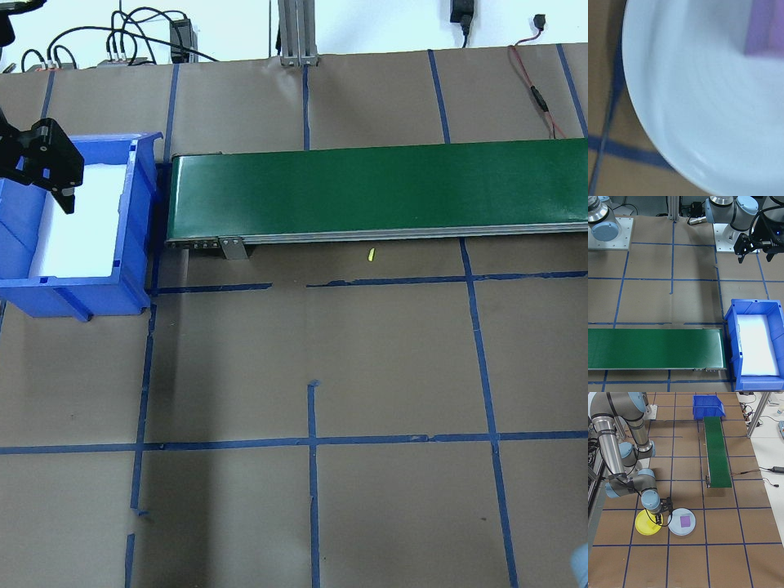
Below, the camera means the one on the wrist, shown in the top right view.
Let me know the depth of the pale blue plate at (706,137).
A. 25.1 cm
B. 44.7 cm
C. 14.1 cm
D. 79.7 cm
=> A.
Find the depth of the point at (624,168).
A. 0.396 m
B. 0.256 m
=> B.
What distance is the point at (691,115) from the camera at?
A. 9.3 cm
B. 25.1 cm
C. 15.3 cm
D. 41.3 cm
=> B.
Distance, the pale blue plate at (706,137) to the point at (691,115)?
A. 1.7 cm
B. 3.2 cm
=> A.
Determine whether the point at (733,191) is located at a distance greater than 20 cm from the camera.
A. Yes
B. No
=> A.
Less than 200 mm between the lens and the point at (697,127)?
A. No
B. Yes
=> A.
